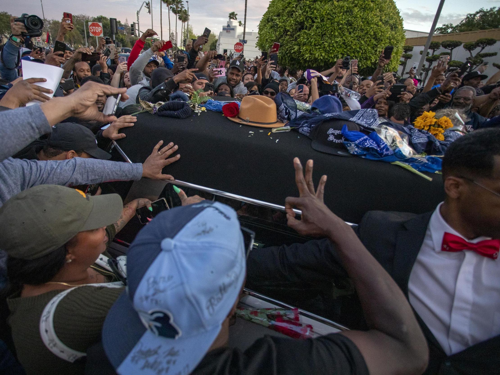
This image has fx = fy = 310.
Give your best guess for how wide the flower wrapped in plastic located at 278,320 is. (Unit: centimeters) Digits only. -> 8.4
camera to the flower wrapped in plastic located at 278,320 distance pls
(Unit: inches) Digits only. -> 44.5
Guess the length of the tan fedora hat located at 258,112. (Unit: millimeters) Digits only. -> 268
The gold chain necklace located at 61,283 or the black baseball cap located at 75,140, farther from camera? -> black baseball cap
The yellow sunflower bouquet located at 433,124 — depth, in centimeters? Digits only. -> 147.9
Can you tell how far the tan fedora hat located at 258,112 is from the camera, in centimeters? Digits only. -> 144.7
